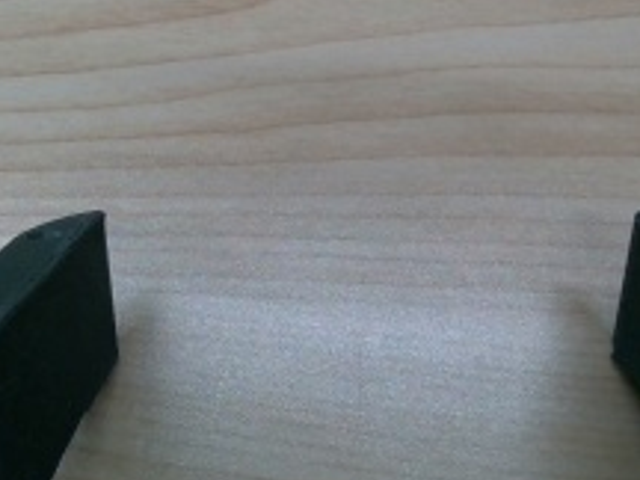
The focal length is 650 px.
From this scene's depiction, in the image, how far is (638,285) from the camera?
0.09 meters

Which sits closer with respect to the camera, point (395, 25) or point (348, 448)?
point (348, 448)

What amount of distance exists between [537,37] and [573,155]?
30 mm

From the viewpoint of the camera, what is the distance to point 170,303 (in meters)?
0.11

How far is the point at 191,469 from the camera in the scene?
95 millimetres

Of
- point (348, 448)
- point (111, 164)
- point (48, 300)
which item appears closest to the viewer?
point (48, 300)

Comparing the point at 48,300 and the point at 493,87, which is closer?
the point at 48,300

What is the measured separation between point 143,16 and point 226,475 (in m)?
0.09

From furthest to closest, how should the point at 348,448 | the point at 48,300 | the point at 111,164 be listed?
the point at 111,164 → the point at 348,448 → the point at 48,300

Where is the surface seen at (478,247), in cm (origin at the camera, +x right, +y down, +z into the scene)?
(2.7, 0.1, 11.2)

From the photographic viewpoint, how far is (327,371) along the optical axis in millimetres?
102

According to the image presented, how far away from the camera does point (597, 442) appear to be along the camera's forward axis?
0.10 meters

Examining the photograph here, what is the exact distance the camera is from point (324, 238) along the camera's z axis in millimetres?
112

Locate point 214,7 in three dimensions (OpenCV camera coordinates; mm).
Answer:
(-23, -50, 136)

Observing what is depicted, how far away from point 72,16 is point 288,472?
10.3 centimetres

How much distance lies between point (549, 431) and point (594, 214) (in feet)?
0.13

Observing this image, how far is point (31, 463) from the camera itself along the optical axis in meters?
0.07

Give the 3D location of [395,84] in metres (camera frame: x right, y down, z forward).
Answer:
(0.015, -0.031, 0.127)

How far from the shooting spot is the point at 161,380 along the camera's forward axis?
0.10 meters

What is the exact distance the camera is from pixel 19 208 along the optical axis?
0.373 ft

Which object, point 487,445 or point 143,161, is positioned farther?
point 143,161

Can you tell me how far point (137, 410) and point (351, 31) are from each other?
0.279ft
